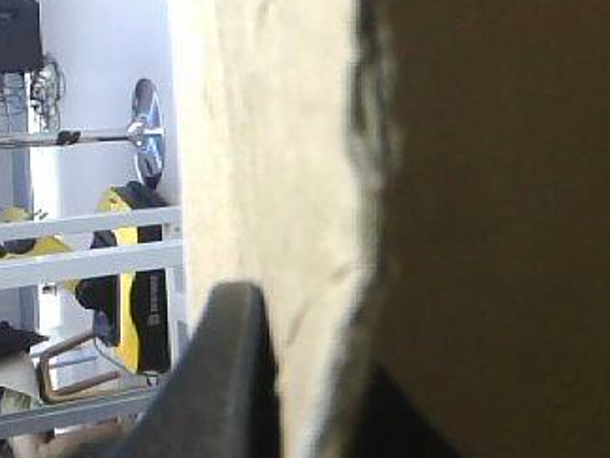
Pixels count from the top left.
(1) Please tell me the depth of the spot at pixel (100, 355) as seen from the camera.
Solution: 365 centimetres
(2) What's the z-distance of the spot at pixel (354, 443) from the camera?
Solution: 8 centimetres
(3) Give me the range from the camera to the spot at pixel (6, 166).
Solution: 493 centimetres
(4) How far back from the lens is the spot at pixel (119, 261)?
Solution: 184 centimetres
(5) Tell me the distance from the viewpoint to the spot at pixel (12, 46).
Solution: 541 centimetres
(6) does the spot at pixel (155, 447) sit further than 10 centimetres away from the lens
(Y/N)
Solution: N
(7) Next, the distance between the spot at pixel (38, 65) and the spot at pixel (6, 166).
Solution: 81 centimetres
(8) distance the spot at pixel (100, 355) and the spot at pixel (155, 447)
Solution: 368 centimetres
